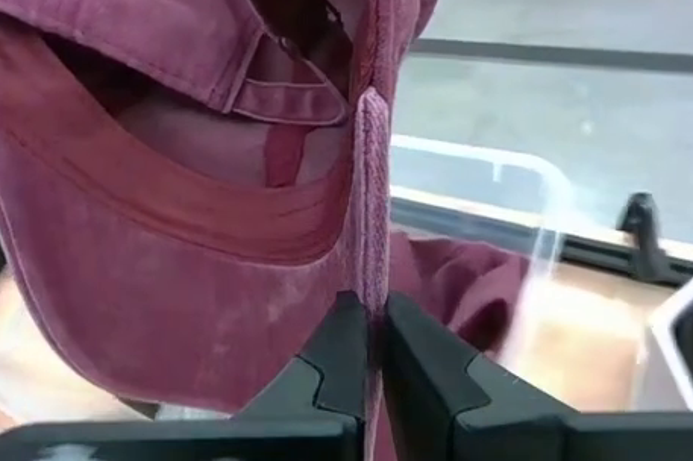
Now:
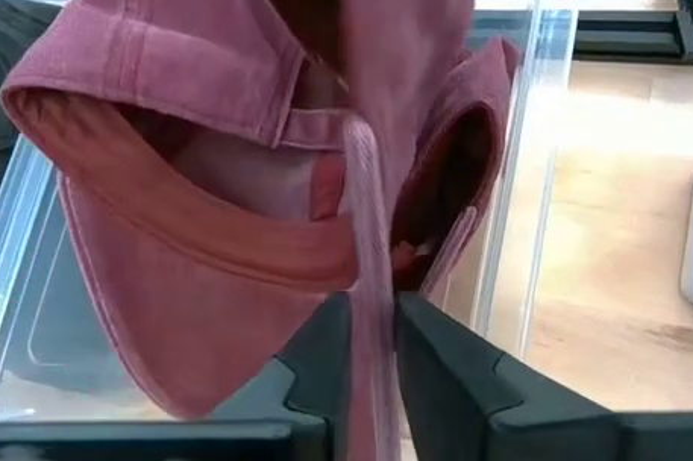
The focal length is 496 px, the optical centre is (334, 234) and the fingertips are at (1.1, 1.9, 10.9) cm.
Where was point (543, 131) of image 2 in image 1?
[536, 306]
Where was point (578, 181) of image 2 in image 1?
[561, 345]
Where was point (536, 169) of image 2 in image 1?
[531, 331]
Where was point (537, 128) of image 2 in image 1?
[532, 303]
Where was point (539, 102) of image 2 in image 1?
[534, 287]
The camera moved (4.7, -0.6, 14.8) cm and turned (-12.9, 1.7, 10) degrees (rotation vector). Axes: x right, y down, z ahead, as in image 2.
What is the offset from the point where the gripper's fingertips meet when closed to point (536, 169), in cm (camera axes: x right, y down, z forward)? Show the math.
Match in image 1: (531, 331)
Lens distortion: small, but the point shifts too little to triangulate reliably
Estimated depth: about 14.4 cm
Right of the camera = (x - centre x) * depth / focal length = (536 - 334) * 14.4 / 496 = 5.9 cm
Down from the camera = (y - centre y) * depth / focal length = (169 - 234) * 14.4 / 496 = -1.9 cm
From the fingertips = (right, down, depth) - fingertips = (5.9, -1.9, 14.4) - (1.1, 1.9, 10.9) = (4.8, -3.8, 3.5) cm
Would closing now pinch that exact spot? no
